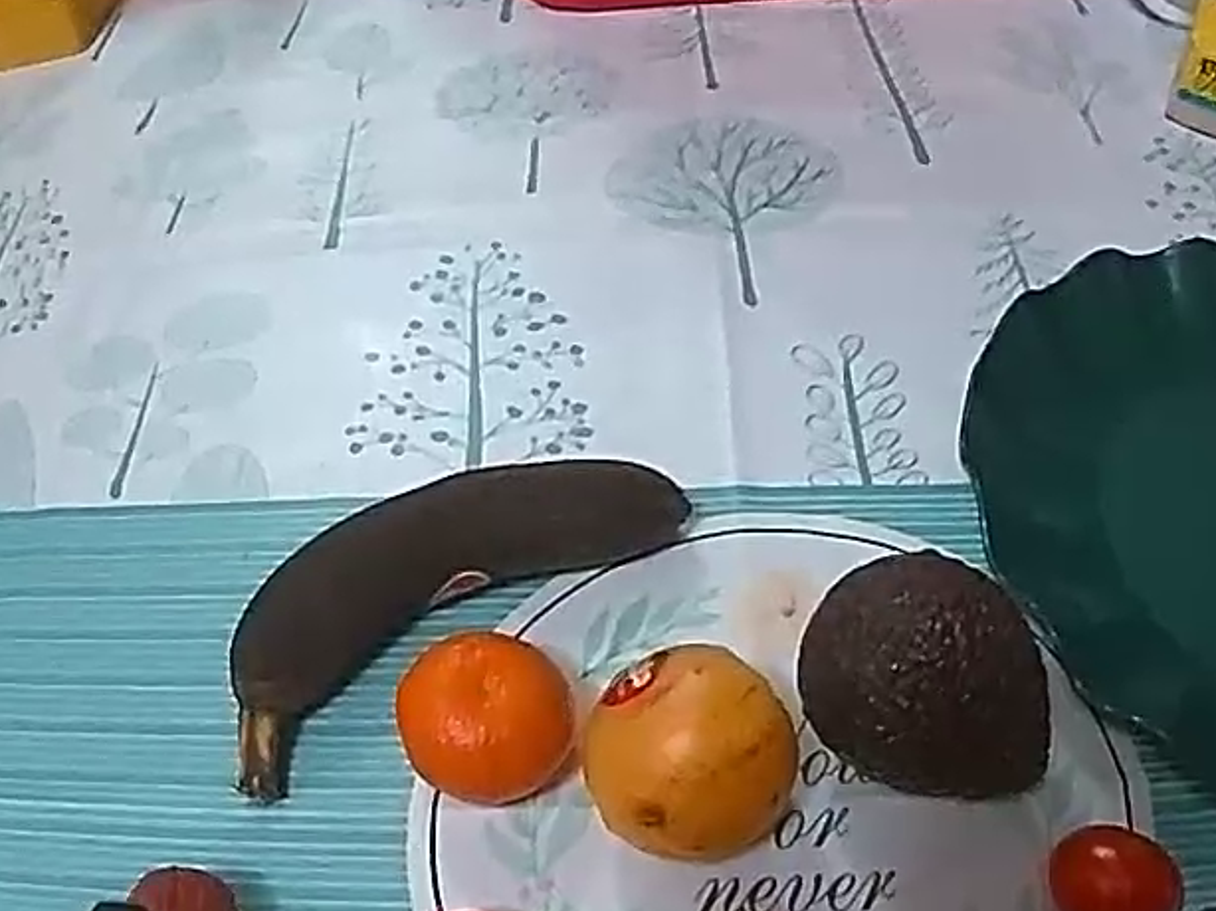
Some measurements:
A robot computes the horizontal offset from the avocado at [923, 680] to the dark banana at [385, 565] in image pixels, with x increasing rightward. Is that offset positive or negative? -> negative
Numbering them 1 and 2 from the left in this photo, which gets number 1, the avocado at [923, 680] or the dark banana at [385, 565]? -> the dark banana
